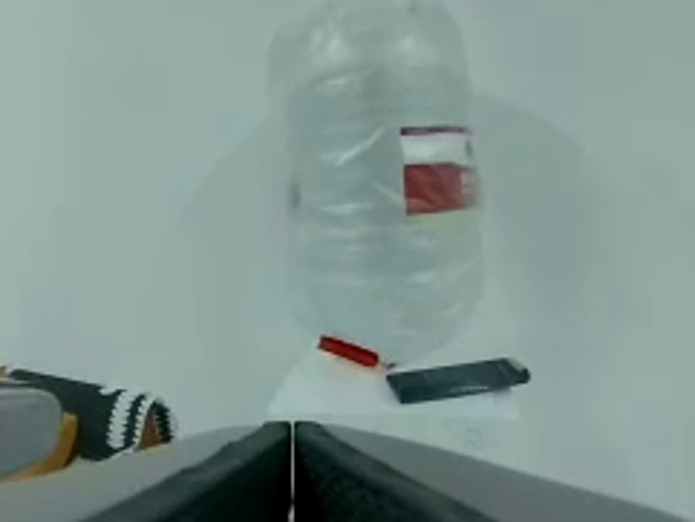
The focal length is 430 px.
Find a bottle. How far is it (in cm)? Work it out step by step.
Location: (370, 79)
Edges: (293, 183), (474, 162)
Size in pixels = √((474 − 293)² + (183 − 162)²) = 182 px
Actual size ≈ 22.4 cm
Depth = focal length × actual size ÷ size in pixels = 430 × 22.4 ÷ 182 = 52.9 cm
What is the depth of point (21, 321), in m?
1.095
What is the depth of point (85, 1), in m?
0.972
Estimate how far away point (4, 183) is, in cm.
109.3
